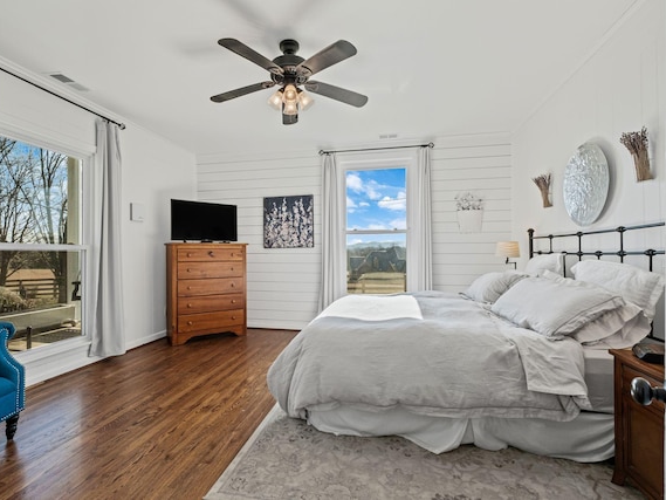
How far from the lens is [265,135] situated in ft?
15.2

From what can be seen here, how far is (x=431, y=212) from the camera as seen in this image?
4786 millimetres

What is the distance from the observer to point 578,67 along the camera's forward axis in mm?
2991

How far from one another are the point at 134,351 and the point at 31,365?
3.53 ft

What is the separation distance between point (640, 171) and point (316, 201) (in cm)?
358

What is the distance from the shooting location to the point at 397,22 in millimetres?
2414

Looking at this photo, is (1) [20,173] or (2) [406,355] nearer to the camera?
(2) [406,355]

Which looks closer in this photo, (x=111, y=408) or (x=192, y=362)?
(x=111, y=408)

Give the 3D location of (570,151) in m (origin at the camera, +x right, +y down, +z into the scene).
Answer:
(2.03, -0.84, 3.16)

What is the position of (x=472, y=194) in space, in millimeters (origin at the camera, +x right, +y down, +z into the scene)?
(1794, -710, 4720)

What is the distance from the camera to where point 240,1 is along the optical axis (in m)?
2.17

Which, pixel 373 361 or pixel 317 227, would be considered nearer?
pixel 373 361

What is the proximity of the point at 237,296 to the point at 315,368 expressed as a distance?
2.96 m

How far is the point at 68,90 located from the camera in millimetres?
3294

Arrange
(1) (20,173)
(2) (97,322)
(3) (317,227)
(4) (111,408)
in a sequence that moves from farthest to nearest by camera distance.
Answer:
(3) (317,227) > (2) (97,322) > (1) (20,173) > (4) (111,408)

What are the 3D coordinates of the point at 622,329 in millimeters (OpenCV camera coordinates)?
(1570, 433, 2013)

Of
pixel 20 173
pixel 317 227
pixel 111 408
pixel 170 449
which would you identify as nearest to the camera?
pixel 170 449

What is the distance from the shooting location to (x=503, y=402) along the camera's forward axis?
1.93 m

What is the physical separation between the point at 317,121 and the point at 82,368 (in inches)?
141

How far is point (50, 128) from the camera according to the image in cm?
325

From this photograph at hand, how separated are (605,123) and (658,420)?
209 cm

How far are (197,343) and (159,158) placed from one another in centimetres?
247

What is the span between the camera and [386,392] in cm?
204
